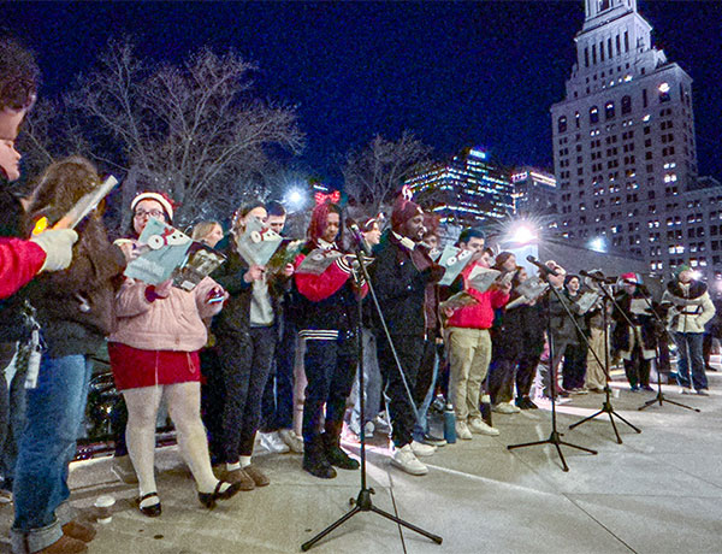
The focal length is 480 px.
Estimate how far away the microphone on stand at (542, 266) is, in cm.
448.8
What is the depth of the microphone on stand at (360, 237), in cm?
334.0
